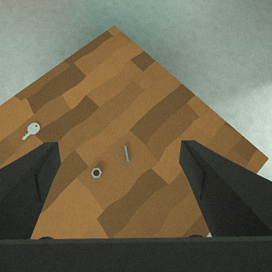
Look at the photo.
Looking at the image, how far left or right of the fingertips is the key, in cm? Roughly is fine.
left by 19 cm

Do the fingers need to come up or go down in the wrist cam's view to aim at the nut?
down

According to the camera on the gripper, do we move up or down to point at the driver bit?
down

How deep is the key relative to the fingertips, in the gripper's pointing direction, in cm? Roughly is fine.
around 28 cm

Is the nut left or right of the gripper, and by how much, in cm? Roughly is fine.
left by 5 cm

